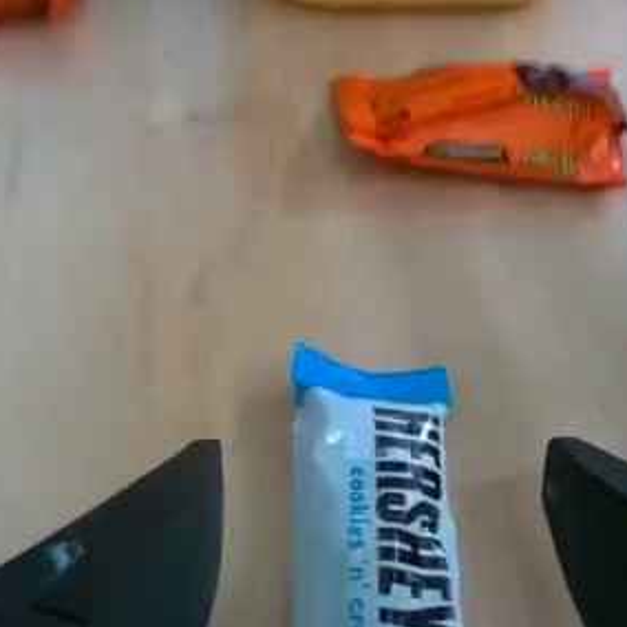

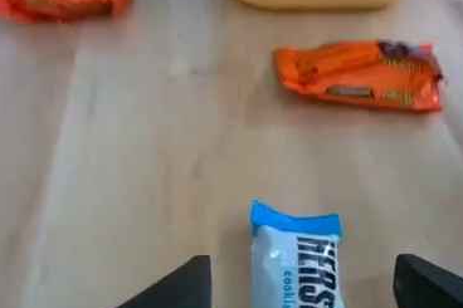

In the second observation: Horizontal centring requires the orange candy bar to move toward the left.
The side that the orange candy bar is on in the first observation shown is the right.
